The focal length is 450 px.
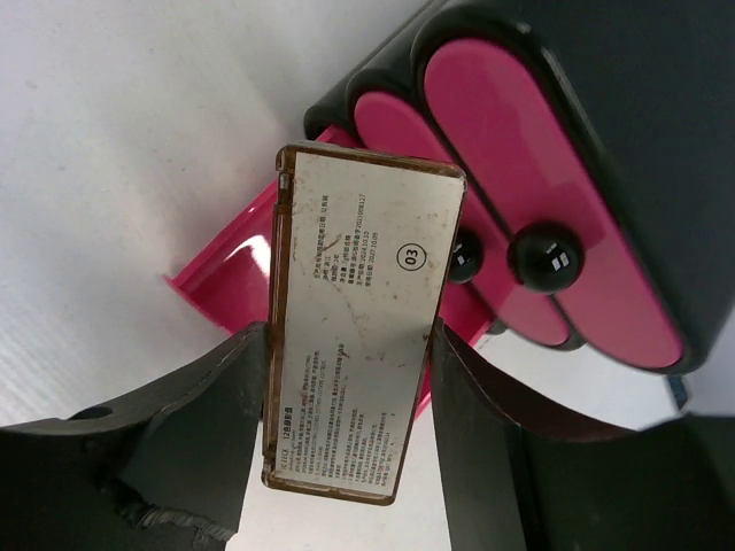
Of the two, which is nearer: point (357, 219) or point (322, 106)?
point (357, 219)

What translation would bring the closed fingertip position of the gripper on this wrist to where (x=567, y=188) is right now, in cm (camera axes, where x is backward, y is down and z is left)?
(-1.4, -5.1, -8.0)

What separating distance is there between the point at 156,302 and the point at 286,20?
0.190m

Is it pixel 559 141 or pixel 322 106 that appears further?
pixel 322 106

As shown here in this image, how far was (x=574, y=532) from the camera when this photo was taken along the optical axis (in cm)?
5.3

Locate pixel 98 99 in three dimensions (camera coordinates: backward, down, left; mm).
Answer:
(-234, -96, 142)

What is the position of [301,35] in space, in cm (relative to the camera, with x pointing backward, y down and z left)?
(-28.4, -15.7, 4.2)

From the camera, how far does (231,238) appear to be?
0.245 m

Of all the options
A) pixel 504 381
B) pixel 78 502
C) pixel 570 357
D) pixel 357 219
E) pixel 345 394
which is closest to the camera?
pixel 78 502

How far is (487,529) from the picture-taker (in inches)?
3.10

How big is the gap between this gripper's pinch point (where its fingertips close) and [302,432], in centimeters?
3.8

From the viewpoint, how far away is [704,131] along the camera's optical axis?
0.586 ft

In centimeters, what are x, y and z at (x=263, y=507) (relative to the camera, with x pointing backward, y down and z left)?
(-29.1, 14.7, 6.8)

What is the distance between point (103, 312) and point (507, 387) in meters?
0.227

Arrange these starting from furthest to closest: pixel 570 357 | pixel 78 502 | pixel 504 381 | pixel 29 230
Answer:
pixel 570 357 > pixel 29 230 > pixel 504 381 > pixel 78 502

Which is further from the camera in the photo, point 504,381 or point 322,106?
point 322,106

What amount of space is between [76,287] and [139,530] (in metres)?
0.207

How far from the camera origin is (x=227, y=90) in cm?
26.5

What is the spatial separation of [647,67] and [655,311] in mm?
94

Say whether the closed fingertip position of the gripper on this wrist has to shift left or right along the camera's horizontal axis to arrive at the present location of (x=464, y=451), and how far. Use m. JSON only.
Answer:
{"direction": "right", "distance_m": 0.027}

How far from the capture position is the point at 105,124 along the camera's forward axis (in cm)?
23.6

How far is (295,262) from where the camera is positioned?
130 millimetres

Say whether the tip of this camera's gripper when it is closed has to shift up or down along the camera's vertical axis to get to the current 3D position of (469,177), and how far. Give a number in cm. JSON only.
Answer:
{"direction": "up", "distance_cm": 6.3}

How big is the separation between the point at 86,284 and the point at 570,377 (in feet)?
1.334

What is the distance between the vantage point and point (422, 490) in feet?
1.161

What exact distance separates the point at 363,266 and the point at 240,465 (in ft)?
0.203

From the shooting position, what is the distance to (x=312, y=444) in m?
0.154
